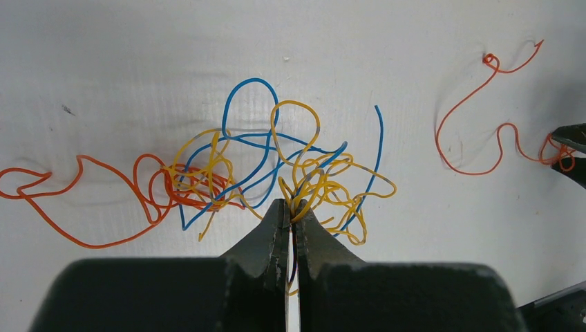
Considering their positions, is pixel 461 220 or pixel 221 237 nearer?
pixel 221 237

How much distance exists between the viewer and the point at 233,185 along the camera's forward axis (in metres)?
0.21

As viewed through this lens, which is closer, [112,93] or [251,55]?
[112,93]

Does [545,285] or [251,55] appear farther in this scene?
[545,285]

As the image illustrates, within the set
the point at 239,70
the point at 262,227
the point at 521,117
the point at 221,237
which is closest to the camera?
the point at 262,227

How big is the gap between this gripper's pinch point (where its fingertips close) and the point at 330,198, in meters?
0.10

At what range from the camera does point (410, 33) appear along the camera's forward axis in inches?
9.36

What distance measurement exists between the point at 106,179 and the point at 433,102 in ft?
0.85

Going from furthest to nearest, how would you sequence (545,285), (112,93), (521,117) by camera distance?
(545,285)
(521,117)
(112,93)

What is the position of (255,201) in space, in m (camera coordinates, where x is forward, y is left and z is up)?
(0.220, 0.031, -0.024)

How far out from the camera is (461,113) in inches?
11.06

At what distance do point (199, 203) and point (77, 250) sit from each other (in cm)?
7.7

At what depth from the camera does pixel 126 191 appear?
0.18m

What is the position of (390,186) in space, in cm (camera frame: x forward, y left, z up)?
(26.7, -8.3, -1.5)

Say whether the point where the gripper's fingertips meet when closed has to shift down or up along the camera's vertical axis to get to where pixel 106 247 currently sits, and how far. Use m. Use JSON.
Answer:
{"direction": "down", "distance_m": 0.027}

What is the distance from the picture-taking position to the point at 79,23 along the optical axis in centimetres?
15.7

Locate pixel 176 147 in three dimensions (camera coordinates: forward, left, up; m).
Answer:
(0.190, 0.077, 0.014)

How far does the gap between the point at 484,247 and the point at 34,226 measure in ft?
1.35

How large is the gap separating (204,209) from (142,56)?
10.2 cm

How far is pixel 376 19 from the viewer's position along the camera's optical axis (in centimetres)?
22.4

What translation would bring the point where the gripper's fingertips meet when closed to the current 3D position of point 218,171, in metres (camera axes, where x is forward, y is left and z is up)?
(0.055, 0.052, 0.017)

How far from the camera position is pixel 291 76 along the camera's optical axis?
0.685 ft

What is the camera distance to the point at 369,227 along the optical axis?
26.9 centimetres

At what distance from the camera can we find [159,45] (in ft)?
0.57

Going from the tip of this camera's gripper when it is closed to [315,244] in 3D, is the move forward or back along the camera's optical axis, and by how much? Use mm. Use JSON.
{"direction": "back", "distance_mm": 62}

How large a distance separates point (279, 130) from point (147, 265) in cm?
18.6

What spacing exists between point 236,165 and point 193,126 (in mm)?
39
